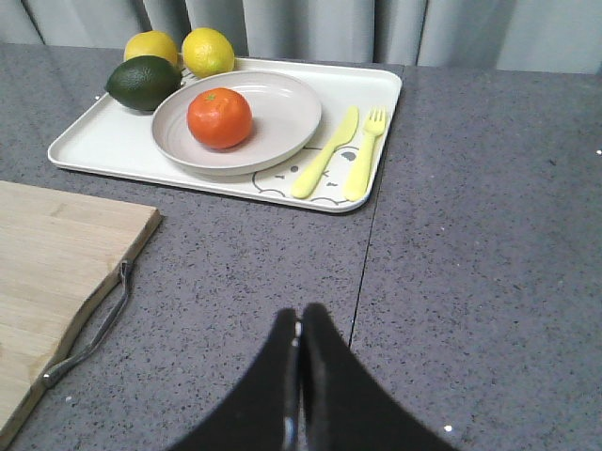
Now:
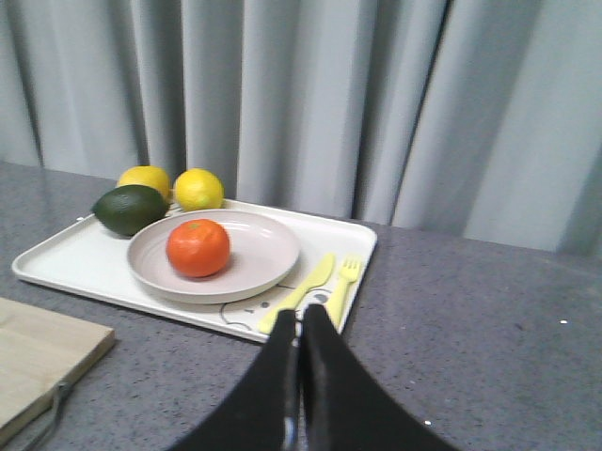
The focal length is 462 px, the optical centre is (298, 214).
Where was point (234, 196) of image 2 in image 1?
[246, 53]
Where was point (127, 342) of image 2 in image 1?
[173, 217]
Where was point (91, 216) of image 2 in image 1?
[107, 94]
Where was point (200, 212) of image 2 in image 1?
[214, 78]
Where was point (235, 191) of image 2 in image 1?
[246, 46]
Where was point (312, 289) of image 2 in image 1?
[339, 148]
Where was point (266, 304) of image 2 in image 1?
[295, 168]
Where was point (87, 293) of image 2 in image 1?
[124, 175]
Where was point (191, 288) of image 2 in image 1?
[220, 162]
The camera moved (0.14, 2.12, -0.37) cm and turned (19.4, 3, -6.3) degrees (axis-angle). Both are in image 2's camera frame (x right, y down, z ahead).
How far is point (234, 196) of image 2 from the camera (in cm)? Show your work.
Match in image 1: (246, 53)
Lens distortion: small
Corrected for the turn = (246, 53) rotated by (-19.4, -3, 6.3) degrees = (234, 209)
Parallax in y = 209 - 196 = 13 px
Pixels from centre = 209 - 214 = -5 px
Depth = (focal length * move down - pixels from centre * move ahead) / parallax = (462 * 2.12 - (-5) * (-0.37)) / 13 = (979.44 - 1.85) / 13 = 977.59 / 13 = 75.2 cm
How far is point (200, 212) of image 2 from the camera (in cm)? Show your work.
Match in image 1: (214, 78)
Lens distortion: small
Corrected for the turn = (214, 78) rotated by (-19.4, -3, 6.3) degrees = (199, 228)
Parallax in y = 228 - 212 = 16 px
Pixels from centre = 228 - 214 = 14 px
Depth = (focal length * move down - pixels from centre * move ahead) / parallax = (462 * 2.12 - 14 * (-0.37)) / 16 = (979.44 - (-5.18)) / 16 = 984.62 / 16 = 61.5 cm
